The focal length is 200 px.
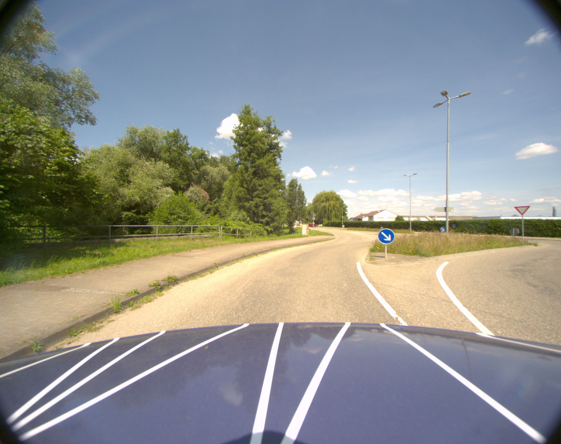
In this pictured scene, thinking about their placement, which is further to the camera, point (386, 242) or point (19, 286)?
point (386, 242)

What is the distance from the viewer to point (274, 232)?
75.2ft

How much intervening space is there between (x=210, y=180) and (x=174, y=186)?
6234mm

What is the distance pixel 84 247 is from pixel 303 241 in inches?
579

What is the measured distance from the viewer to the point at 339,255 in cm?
1029

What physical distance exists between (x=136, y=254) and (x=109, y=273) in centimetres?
330

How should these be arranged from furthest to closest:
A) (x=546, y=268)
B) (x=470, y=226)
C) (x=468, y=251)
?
(x=470, y=226) → (x=468, y=251) → (x=546, y=268)

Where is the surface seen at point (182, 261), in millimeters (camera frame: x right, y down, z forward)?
(-3892, 1453, 7734)

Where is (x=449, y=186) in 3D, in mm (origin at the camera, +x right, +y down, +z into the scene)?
(11558, -2569, 13532)

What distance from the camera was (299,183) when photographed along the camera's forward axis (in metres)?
36.4

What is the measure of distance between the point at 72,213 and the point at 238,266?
24.1 feet

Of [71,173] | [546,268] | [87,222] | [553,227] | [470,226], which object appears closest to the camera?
[71,173]

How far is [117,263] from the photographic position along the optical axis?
21.6 ft

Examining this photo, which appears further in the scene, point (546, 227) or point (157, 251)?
point (546, 227)

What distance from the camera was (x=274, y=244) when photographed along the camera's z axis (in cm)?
1450

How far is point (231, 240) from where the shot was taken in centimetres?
1487

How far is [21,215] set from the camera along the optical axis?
5.73 metres

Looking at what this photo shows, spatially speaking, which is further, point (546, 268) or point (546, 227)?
point (546, 227)

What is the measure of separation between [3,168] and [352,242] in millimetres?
19858

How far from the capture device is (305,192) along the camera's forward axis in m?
35.4

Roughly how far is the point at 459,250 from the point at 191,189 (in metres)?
34.2

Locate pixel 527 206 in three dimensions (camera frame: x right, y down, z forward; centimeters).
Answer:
(1959, -139, 1570)

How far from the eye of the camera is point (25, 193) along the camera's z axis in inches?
232
